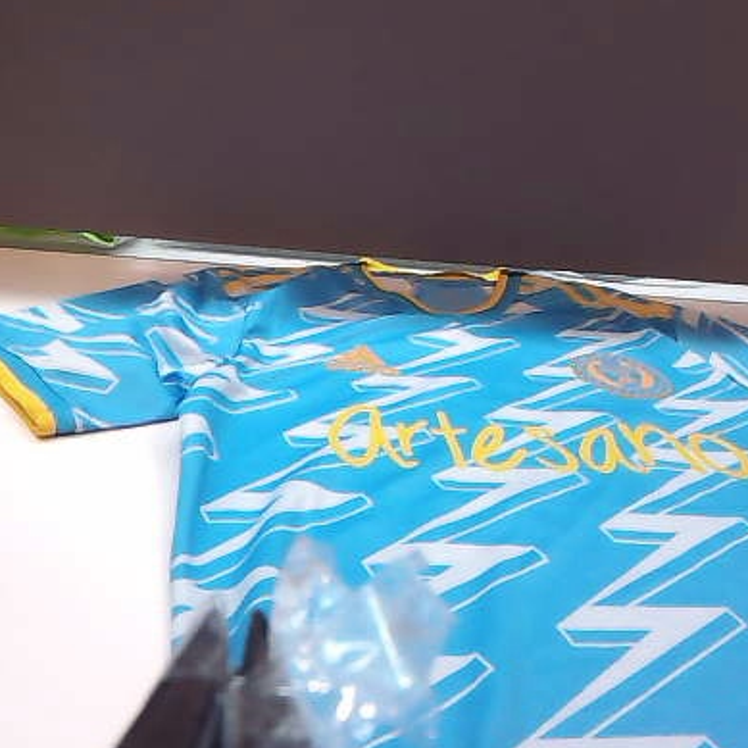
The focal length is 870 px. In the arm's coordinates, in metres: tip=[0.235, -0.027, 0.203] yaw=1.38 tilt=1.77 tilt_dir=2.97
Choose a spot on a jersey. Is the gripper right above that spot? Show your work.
Jersey: pixel (654, 500)
Going straight down, the gripper lands: below the image
Gap right in the image ≈ 0.211 m
Gap up in the image ≈ 0.354 m
Image right, in the arm's axes = (cos(yaw), sin(yaw)) = (cos(1.38), sin(1.38)) = (0.190, 0.982)
Image up, in the arm's axes = (-sin(yaw), cos(yaw)) = (-0.982, 0.190)
Move = gap right × image right + gap up × image up = 0.211 × (0.190, 0.982) + 0.354 × (-0.982, 0.190) = (-0.308, 0.274) m
Goal = tip + move = (0.235, -0.027) + (-0.308, 0.274) = (-0.073, 0.247) m
Length of the move = √((-0.308)² + 0.274²) = 0.412 m
Lined up (within 0.02 m)? 0.412 ≥ 0.02, so no
